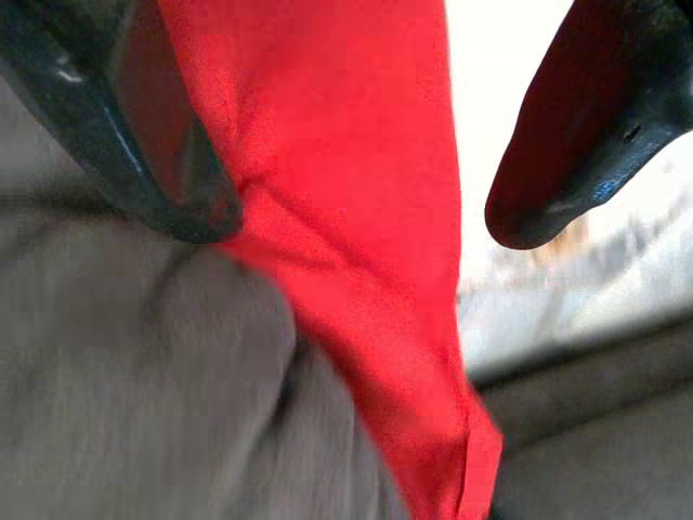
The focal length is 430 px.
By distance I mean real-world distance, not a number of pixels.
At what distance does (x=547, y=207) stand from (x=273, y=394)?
6.5 cm

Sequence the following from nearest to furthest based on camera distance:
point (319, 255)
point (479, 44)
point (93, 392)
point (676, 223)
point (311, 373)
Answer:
point (93, 392)
point (311, 373)
point (319, 255)
point (479, 44)
point (676, 223)

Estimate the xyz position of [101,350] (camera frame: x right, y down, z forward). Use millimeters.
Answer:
(-43, 16, 75)

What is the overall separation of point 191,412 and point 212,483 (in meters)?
0.013

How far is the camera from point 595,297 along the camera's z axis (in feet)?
2.990

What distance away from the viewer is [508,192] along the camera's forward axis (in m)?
0.090

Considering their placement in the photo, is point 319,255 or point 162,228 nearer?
point 162,228

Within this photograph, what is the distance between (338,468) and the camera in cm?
9.8

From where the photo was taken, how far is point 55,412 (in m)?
0.071

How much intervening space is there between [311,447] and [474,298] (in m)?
0.777

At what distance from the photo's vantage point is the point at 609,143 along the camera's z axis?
0.062 meters

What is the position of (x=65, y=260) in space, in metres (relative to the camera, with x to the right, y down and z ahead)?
(-0.054, 0.000, 0.082)

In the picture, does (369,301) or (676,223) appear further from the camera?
(676,223)

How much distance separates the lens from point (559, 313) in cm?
91.0

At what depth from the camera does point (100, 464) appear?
0.250 feet

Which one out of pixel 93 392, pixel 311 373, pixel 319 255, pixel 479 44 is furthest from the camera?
pixel 479 44

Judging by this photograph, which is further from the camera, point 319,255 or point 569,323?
point 569,323

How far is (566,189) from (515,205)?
0.053ft

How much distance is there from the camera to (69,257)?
83 millimetres

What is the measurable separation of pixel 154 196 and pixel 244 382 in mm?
40

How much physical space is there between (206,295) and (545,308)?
36.16 inches

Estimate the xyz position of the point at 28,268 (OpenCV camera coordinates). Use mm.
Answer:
(-59, 2, 79)

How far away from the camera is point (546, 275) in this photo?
0.842 meters
